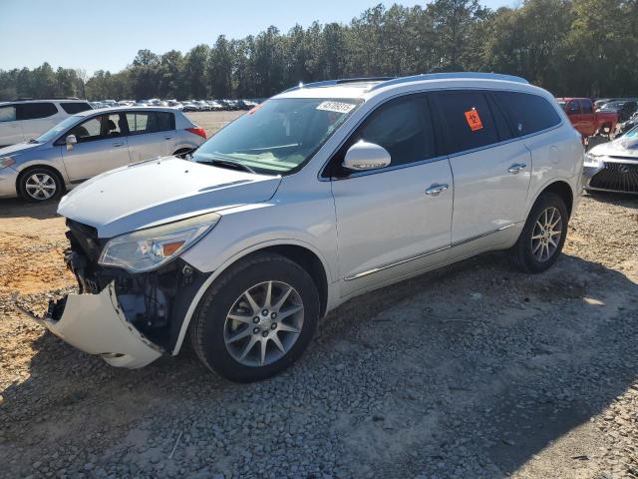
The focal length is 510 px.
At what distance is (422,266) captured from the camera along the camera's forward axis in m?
4.07

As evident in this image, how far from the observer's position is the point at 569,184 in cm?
514

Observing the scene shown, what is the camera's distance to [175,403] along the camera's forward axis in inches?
122

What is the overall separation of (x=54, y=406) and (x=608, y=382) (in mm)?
3447

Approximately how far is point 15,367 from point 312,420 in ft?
6.88

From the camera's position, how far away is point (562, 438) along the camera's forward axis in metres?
2.78

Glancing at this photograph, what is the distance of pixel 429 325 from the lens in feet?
13.3

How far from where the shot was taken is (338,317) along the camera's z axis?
423 cm

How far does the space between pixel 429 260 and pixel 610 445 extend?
5.78 feet

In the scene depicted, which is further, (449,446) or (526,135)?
(526,135)

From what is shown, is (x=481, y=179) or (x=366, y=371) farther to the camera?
(x=481, y=179)

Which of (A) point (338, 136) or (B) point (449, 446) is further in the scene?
(A) point (338, 136)

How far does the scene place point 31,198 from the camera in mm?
9047

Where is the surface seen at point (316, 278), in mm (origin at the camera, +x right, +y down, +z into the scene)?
(-17, 267, 3494)

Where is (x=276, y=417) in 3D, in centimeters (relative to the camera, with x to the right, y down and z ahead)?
(-24, 103, 297)

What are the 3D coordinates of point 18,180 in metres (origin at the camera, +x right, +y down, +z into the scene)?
(-5.19, -1.02, 8.88)

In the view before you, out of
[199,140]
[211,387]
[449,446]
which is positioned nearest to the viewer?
[449,446]

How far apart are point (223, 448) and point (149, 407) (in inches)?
24.6

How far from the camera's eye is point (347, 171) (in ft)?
11.4

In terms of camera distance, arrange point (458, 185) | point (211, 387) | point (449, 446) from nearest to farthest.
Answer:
point (449, 446), point (211, 387), point (458, 185)

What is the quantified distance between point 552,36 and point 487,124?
244 feet

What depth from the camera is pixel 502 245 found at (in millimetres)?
4766

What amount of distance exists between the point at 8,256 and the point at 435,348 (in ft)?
16.1
